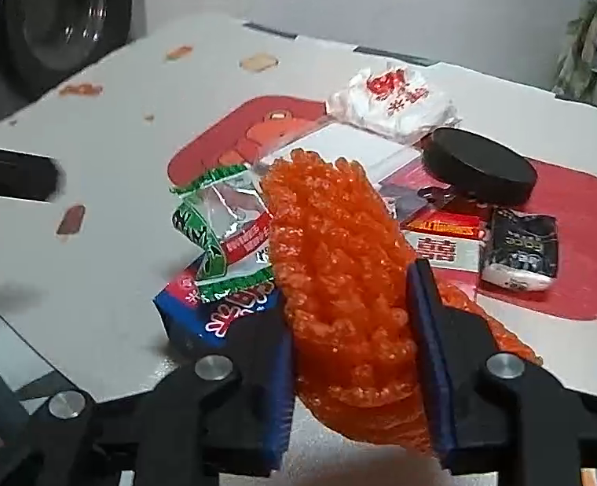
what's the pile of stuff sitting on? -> A pale tabletop
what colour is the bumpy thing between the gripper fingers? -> It's orange.
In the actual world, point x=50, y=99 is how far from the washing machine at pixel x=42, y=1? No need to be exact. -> 763 millimetres.
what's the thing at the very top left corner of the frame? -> It looks like the round door of a front-loading washing machine.
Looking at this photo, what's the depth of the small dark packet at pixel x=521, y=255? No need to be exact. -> 290 millimetres.
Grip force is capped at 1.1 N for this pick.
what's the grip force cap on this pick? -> The grip force cap is 1.1 N.
